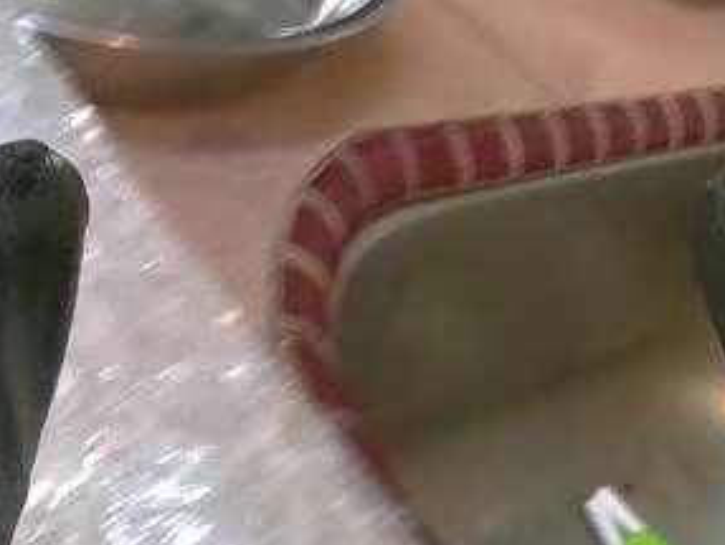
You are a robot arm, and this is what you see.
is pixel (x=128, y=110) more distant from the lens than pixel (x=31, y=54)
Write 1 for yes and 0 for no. 1
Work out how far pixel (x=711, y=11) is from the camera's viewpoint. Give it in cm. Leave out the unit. 40.0
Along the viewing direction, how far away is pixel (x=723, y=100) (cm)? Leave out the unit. 34.4
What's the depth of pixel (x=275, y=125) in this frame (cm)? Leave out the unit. 24.4
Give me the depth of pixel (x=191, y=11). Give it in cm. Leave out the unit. 27.2
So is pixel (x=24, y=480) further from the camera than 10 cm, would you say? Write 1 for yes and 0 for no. 0
